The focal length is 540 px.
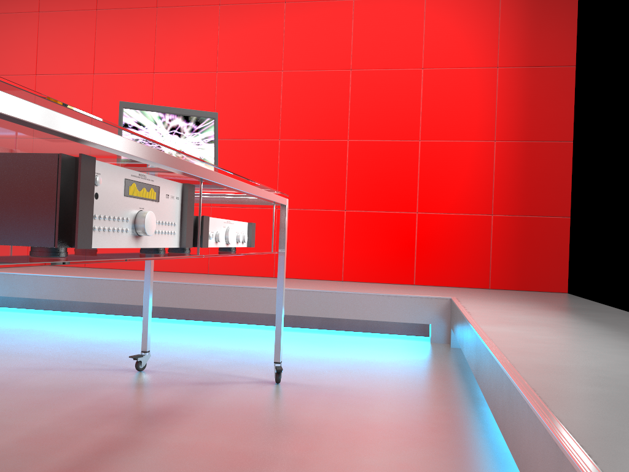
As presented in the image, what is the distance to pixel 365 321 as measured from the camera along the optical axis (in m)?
3.22

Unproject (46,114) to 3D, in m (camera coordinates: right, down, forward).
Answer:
(-0.34, -0.15, 0.68)

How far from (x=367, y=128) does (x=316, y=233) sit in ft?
2.70

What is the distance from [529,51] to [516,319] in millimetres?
2289

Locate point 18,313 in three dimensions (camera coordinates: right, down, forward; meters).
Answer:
(-1.84, 0.48, 3.39)

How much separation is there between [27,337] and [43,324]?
404 millimetres

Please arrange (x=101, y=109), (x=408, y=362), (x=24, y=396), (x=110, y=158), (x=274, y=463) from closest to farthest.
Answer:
(x=110, y=158)
(x=274, y=463)
(x=24, y=396)
(x=408, y=362)
(x=101, y=109)

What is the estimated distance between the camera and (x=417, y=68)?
3.78 m

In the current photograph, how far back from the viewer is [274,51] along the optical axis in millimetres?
3965

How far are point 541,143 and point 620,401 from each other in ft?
9.63

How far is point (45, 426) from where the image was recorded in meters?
1.45

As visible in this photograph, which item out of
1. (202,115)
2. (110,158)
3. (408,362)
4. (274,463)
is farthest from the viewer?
(408,362)

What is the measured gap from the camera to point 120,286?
3.28m

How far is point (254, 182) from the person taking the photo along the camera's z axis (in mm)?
1587

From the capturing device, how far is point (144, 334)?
2.09 m

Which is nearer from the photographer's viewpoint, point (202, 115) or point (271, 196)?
point (271, 196)

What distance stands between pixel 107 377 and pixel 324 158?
233 centimetres

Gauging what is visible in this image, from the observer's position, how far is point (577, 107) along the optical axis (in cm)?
353

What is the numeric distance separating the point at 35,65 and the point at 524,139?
3733 millimetres

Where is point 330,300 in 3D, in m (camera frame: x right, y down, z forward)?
(0.09, 0.36, 3.05)

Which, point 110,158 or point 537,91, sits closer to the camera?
point 110,158

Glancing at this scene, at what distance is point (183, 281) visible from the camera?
3317 mm

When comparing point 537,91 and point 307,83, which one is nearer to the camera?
point 537,91
